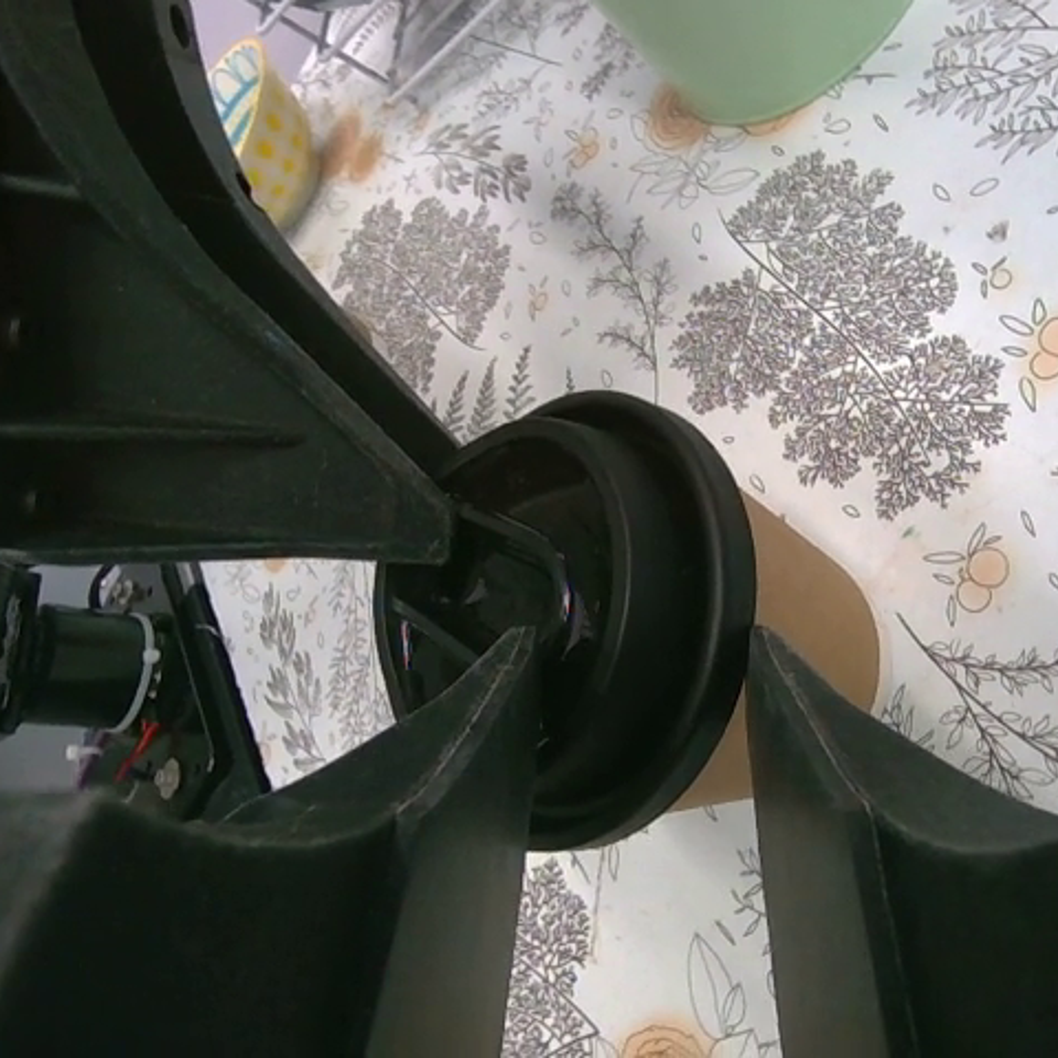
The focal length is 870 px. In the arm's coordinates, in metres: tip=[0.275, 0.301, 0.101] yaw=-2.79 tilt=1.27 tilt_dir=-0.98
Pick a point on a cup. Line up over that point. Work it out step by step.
Cup: at (261, 111)
Spot straight below the gripper: (647, 650)
Gap right in the image ≈ -0.297 m
Gap up in the image ≈ 0.329 m
Image right, in the arm's axes = (cos(yaw), sin(yaw)) = (cos(-2.79), sin(-2.79)) = (-0.939, -0.344)
Image up, in the arm's axes = (-sin(yaw), cos(yaw)) = (0.344, -0.939)
Move = gap right × image right + gap up × image up = -0.297 × (-0.939, -0.344) + 0.329 × (0.344, -0.939) = (0.392, -0.207) m
Target = tip + move = (0.275, 0.301) + (0.392, -0.207) = (0.667, 0.094) m
Distance to move = √(0.392² + (-0.207)²) = 0.443 m
Lined up before the move (within 0.02 m)? 0.443 ≥ 0.02, so no
